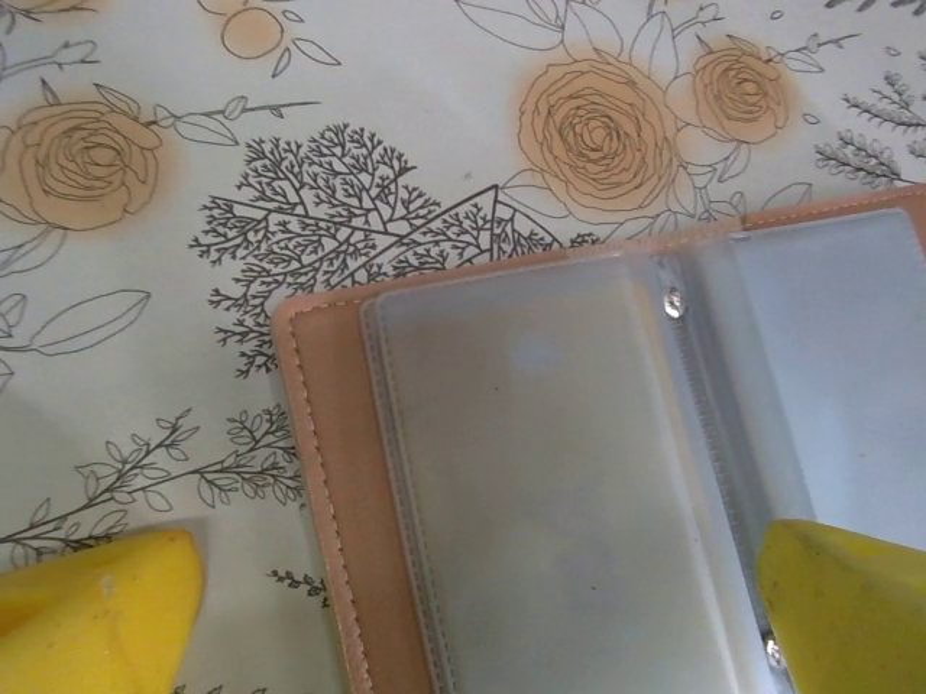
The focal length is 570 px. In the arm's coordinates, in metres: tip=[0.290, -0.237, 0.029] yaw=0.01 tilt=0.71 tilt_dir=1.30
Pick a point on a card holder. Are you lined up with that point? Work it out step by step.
Card holder: at (602, 420)
Where the gripper would land if lowered vertically: (465, 547)
Gap right in the picture: about 0.026 m
Gap up in the picture: about 0.024 m
Picture right, in the arm's axes = (cos(yaw), sin(yaw)) = (cos(0.01), sin(0.01)) = (1.000, 0.010)
Picture up, in the arm's axes = (-sin(yaw), cos(yaw)) = (-0.010, 1.000)
Move = gap right * picture right + gap up * picture up = 0.026 * (1.000, 0.010) + 0.024 * (-0.010, 1.000) = (0.026, 0.024) m
Target = tip + move = (0.290, -0.237) + (0.026, 0.024) = (0.316, -0.213) m
Length of the move = sqrt(0.026^2 + 0.024^2) = 0.035 m
Lined up (within 0.02 m)? 0.035 >= 0.02, so no
